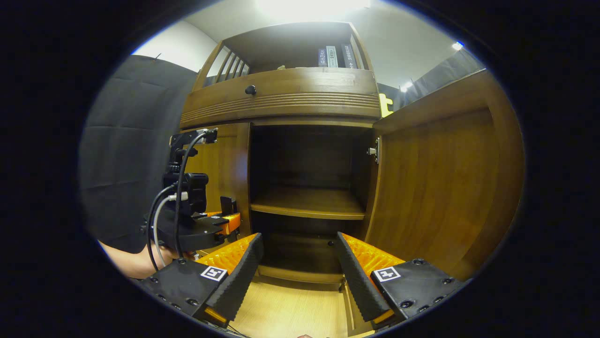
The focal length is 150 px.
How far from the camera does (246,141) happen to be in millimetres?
299

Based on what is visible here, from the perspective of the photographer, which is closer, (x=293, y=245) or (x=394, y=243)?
(x=394, y=243)

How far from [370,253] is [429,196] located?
0.085 m

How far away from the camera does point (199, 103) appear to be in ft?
1.009

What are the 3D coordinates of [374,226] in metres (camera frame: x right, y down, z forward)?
(0.137, 0.115, 0.241)

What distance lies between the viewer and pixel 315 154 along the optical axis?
2.012 feet

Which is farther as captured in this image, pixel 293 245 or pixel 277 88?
pixel 293 245

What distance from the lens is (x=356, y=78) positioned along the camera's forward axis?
247 millimetres

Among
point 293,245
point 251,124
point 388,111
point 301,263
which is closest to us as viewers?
point 251,124

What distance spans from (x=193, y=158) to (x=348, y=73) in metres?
0.443

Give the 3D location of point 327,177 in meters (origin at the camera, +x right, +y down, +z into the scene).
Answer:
(0.111, 0.023, 0.617)

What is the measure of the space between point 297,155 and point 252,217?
360 mm

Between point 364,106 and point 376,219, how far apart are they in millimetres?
245

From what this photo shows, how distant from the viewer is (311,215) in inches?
12.42

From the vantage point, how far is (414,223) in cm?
12.4

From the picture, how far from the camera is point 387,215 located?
0.199m

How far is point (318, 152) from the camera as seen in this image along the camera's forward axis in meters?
0.611
